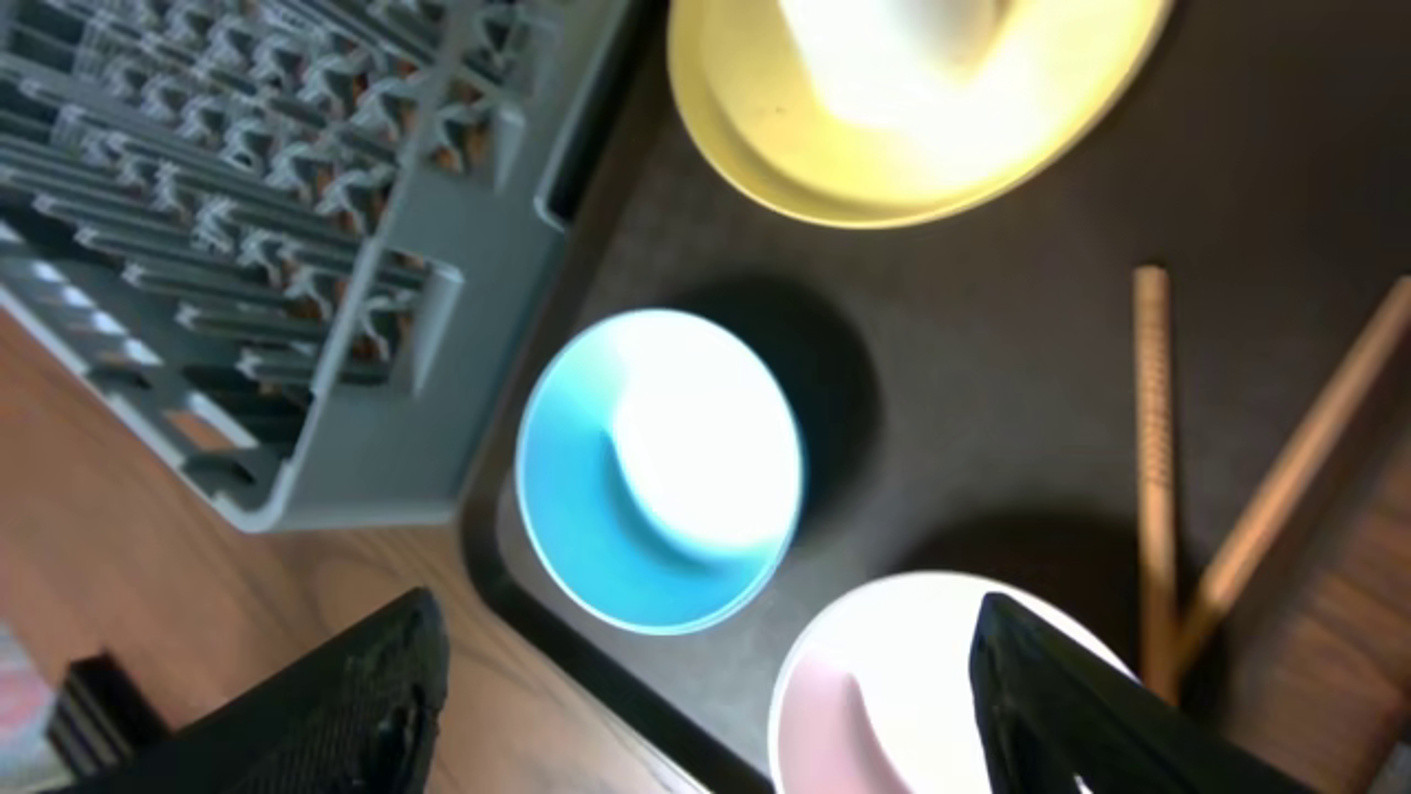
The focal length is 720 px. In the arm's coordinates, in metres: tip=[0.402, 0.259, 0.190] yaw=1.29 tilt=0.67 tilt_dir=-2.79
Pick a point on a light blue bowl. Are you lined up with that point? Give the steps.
Light blue bowl: at (658, 455)
Where the gripper would land if it went straight down: (920, 532)
Offset right in the picture ≈ -0.110 m
Offset up in the picture ≈ 0.029 m
Picture right, in the arm's axes = (cos(yaw), sin(yaw)) = (cos(1.29), sin(1.29)) = (0.277, 0.961)
Picture up, in the arm's axes = (-sin(yaw), cos(yaw)) = (-0.961, 0.277)
Move = offset right · picture right + offset up · picture up = -0.110 · (0.277, 0.961) + 0.029 · (-0.961, 0.277) = (-0.058, -0.098) m
New position = tip + move = (0.402, 0.259) + (-0.058, -0.098) = (0.344, 0.161) m
Length of the move = √((-0.058)² + (-0.098)²) = 0.114 m
Lined up (within 0.02 m)? 0.114 ≥ 0.02, so no
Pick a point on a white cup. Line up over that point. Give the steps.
White cup: at (894, 51)
Where the gripper would land if it went straight down: (920, 532)
Offset right in the picture ≈ 0.001 m
Offset up in the picture ≈ 0.171 m
Picture right, in the arm's axes = (cos(yaw), sin(yaw)) = (cos(1.29), sin(1.29)) = (0.277, 0.961)
Picture up, in the arm's axes = (-sin(yaw), cos(yaw)) = (-0.961, 0.277)
Move = offset right · picture right + offset up · picture up = 0.001 · (0.277, 0.961) + 0.171 · (-0.961, 0.277) = (-0.164, 0.048) m
New position = tip + move = (0.402, 0.259) + (-0.164, 0.048) = (0.238, 0.307) m
Length of the move = √((-0.164)² + 0.048²) = 0.171 m
Lined up before the move (within 0.02 m)? 0.171 ≥ 0.02, so no
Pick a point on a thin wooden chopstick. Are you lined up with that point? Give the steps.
Thin wooden chopstick: at (1149, 283)
Where the gripper would land if it went straight down: (920, 532)
Offset right in the picture ≈ 0.077 m
Offset up in the picture ≈ 0.086 m
Picture right, in the arm's axes = (cos(yaw), sin(yaw)) = (cos(1.29), sin(1.29)) = (0.277, 0.961)
Picture up, in the arm's axes = (-sin(yaw), cos(yaw)) = (-0.961, 0.277)
Move = offset right · picture right + offset up · picture up = 0.077 · (0.277, 0.961) + 0.086 · (-0.961, 0.277) = (-0.061, 0.098) m
New position = tip + move = (0.402, 0.259) + (-0.061, 0.098) = (0.341, 0.357) m
Length of the move = √((-0.061)² + 0.098²) = 0.115 m
Lined up (within 0.02 m)? 0.115 ≥ 0.02, so no
